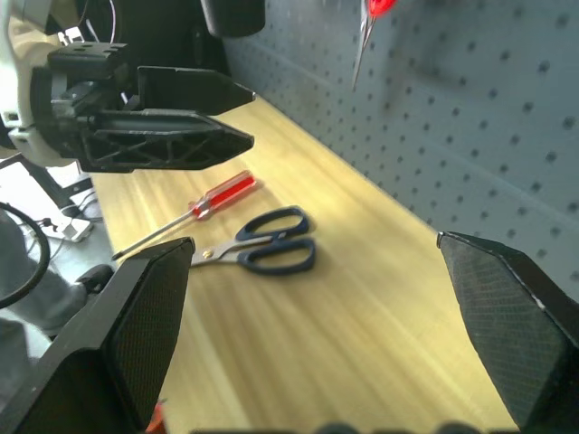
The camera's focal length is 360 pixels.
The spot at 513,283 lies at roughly 7.2 centimetres from the camera.
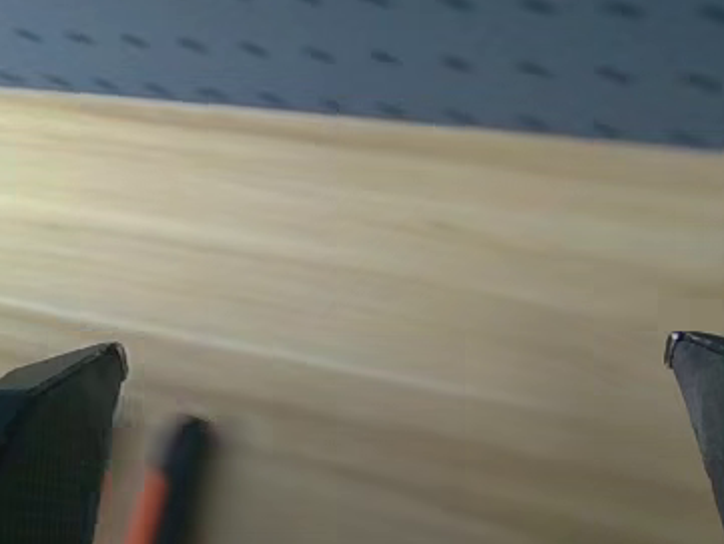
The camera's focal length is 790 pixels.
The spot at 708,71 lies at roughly 23.4 centimetres from the camera.
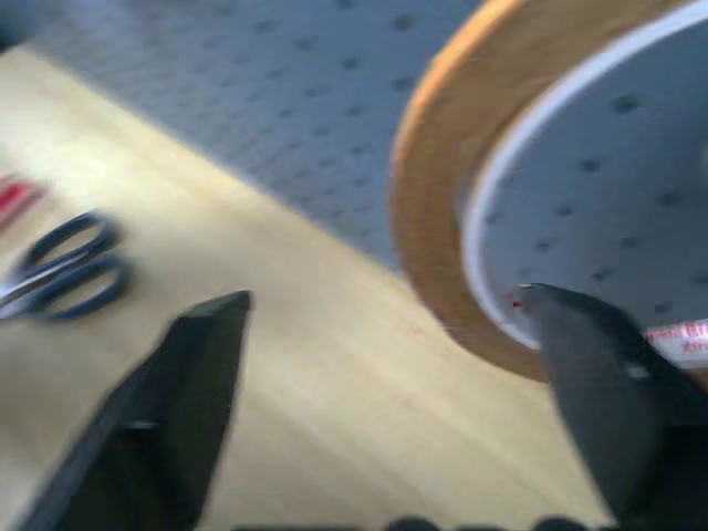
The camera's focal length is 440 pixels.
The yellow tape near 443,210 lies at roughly 10.5 centimetres from the camera.
